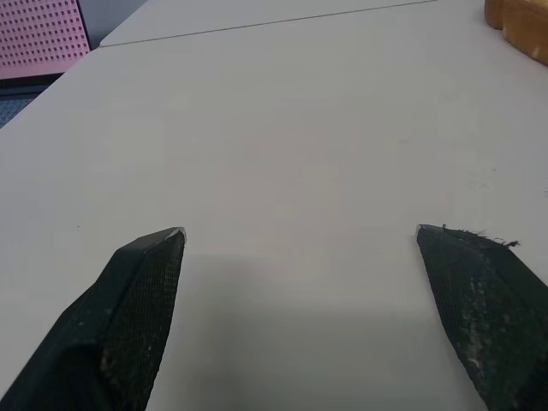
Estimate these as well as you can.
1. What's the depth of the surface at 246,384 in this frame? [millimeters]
~82mm.
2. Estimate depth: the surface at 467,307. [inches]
~2.9in.
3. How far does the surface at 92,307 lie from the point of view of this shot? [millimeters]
~61mm.
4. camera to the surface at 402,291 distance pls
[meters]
~0.097m.
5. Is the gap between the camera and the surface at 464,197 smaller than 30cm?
Yep.
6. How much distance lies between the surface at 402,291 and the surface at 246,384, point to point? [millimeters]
~50mm.
